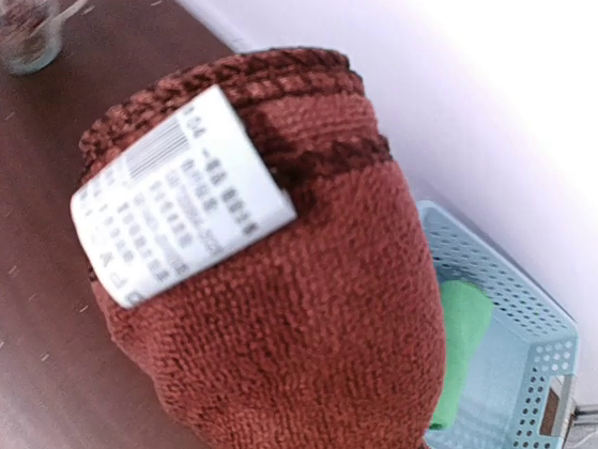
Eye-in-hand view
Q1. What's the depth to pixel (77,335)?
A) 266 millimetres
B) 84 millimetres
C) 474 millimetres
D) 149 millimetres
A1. A) 266 millimetres

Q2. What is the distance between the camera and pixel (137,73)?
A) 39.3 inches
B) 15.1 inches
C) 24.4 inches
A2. B) 15.1 inches

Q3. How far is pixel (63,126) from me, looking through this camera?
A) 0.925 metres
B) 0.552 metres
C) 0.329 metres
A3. C) 0.329 metres

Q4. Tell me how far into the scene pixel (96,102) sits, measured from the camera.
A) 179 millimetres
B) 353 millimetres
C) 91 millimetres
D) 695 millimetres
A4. B) 353 millimetres

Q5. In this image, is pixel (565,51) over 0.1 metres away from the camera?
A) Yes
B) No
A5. A) Yes

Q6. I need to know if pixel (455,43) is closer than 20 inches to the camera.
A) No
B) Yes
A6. B) Yes

